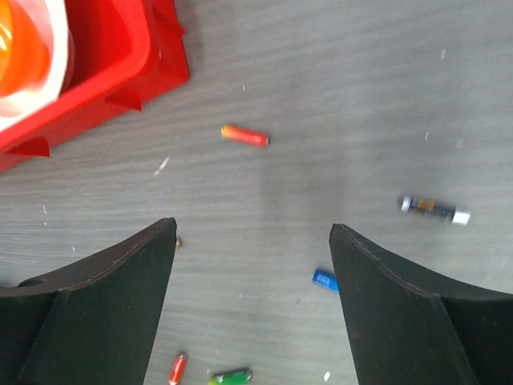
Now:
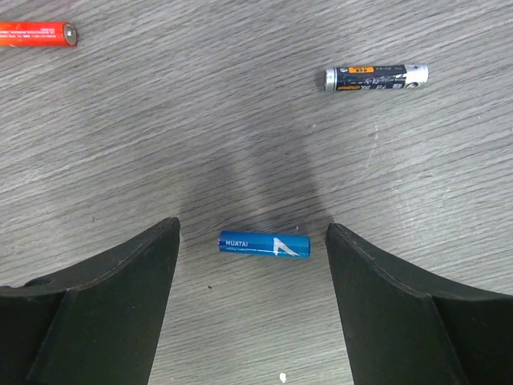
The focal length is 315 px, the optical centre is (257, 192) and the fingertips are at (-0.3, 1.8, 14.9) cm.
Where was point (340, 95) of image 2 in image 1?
[410, 213]
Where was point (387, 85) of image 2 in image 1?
[441, 216]
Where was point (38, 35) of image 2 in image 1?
[252, 139]
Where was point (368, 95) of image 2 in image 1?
[428, 218]
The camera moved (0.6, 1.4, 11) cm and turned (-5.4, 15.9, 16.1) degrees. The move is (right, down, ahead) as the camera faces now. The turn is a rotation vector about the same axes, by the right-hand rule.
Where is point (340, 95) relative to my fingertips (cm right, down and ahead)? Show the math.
Same point in image 1: (410, 213)
Lens distortion: small
Corrected for the turn = (410, 213) rotated by (5.4, -15.9, -16.1) degrees = (310, 155)
Parallax in y = 155 - 95 = 60 px
Pixels from centre = 155 - 192 = -37 px
Depth = (focal length · move down - pixels from centre · move ahead) / parallax = (315 · 1.4 - (-37) · 11) / 60 = (441 - (-407)) / 60 = 848 / 60 = 14.1 cm
Right of the camera = (x - centre x) · depth / focal length = (340 - 257) · 14.1 / 315 = 3.7 cm
Down from the camera = (y - centre y) · depth / focal length = (95 - 192) · 14.1 / 315 = -4.3 cm
Offset = (right, down, depth) - fingertips = (3.7, -4.3, 14.1) - (-0.3, 1.8, 14.9) = (4.0, -6.1, -0.8) cm
Between the fingers? no
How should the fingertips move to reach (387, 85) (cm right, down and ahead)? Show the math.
Same point in image 1: (441, 216)
Lens distortion: small
Corrected for the turn = (441, 216) rotated by (5.4, -15.9, -16.1) degrees = (335, 150)
Parallax in y = 150 - 85 = 65 px
Pixels from centre = 150 - 192 = -42 px
Depth = (focal length · move down - pixels from centre · move ahead) / parallax = (315 · 1.4 - (-42) · 11) / 65 = (441 - (-462)) / 65 = 903 / 65 = 13.9 cm
Right of the camera = (x - centre x) · depth / focal length = (387 - 257) · 13.9 / 315 = 5.7 cm
Down from the camera = (y - centre y) · depth / focal length = (85 - 192) · 13.9 / 315 = -4.7 cm
Offset = (right, down, depth) - fingertips = (5.7, -4.7, 13.9) - (-0.3, 1.8, 14.9) = (6.0, -6.5, -1.0) cm
Between the fingers? no
